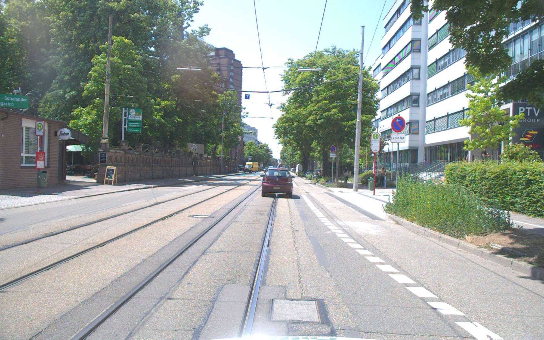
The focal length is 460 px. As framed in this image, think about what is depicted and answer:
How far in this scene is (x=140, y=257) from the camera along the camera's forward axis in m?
7.43

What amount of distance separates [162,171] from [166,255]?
36.7 meters

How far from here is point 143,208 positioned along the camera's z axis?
15792mm

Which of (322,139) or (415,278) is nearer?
(415,278)

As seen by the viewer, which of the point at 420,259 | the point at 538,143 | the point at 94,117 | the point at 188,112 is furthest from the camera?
the point at 188,112

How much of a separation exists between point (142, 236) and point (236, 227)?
260 cm

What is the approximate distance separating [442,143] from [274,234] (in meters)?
40.7

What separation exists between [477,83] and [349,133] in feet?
52.2

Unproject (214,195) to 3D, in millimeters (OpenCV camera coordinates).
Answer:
(-3251, 1403, 24005)

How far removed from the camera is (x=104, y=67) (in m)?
33.7

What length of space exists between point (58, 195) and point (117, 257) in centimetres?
1480

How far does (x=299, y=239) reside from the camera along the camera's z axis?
31.7 feet

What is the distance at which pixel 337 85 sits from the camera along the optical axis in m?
38.8

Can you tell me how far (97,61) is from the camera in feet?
111

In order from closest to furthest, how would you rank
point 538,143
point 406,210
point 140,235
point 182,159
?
point 140,235 → point 406,210 → point 538,143 → point 182,159

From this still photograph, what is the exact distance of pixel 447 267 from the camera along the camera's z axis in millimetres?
7535

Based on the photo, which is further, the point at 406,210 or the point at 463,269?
the point at 406,210

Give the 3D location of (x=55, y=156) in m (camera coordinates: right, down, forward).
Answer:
(-12.09, -0.54, 25.00)

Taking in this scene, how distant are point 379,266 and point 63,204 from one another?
42.1 feet

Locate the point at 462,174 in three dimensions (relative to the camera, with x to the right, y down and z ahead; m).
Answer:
(8.92, 0.36, 21.90)

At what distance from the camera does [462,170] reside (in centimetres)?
2186

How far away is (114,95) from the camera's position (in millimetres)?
36007

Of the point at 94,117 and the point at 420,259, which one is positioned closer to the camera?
the point at 420,259
